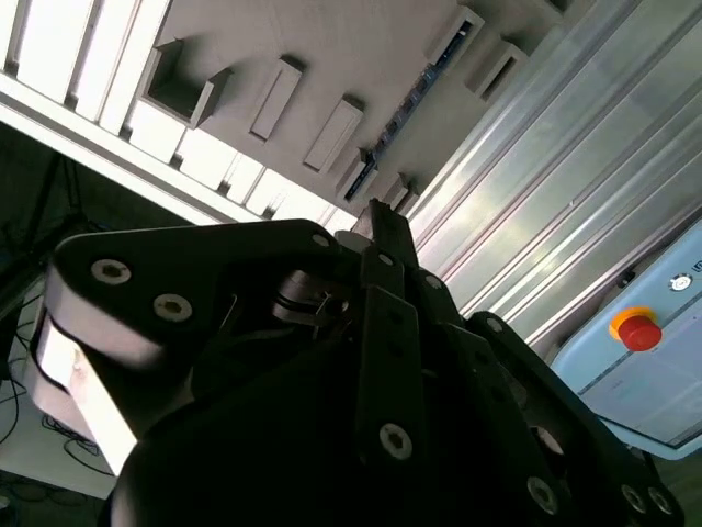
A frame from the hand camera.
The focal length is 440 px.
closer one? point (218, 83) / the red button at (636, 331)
Point (218, 83).

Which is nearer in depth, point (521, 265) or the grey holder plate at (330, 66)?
The grey holder plate at (330, 66).

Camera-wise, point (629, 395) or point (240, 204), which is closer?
Point (240, 204).

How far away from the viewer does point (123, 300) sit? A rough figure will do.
71 millimeters.

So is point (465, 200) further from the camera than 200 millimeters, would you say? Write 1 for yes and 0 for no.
1

